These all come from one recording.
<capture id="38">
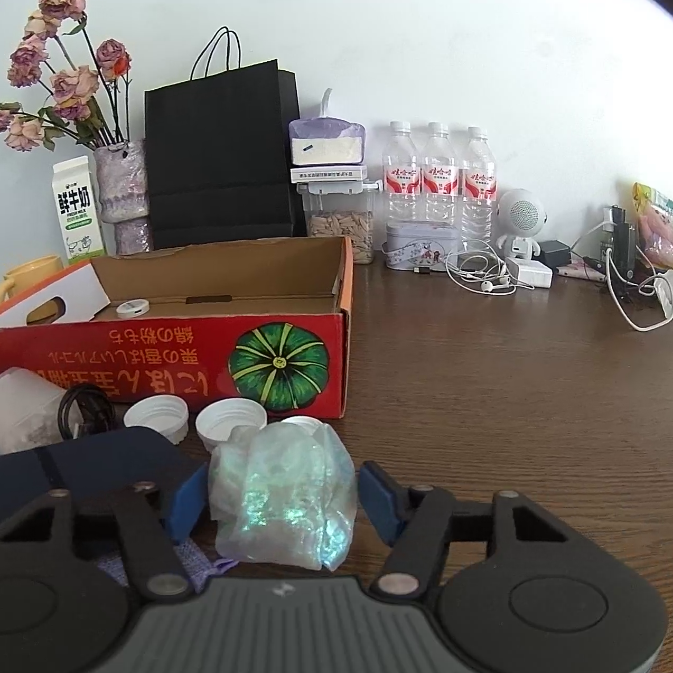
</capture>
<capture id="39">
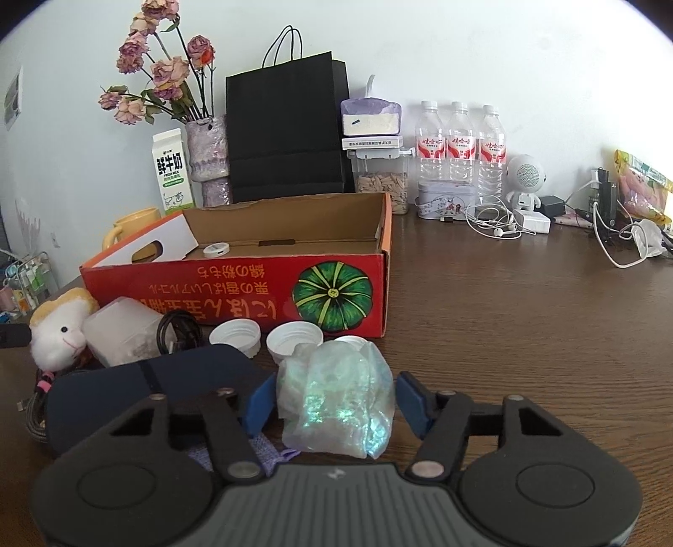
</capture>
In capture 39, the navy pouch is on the left.
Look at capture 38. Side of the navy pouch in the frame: left.
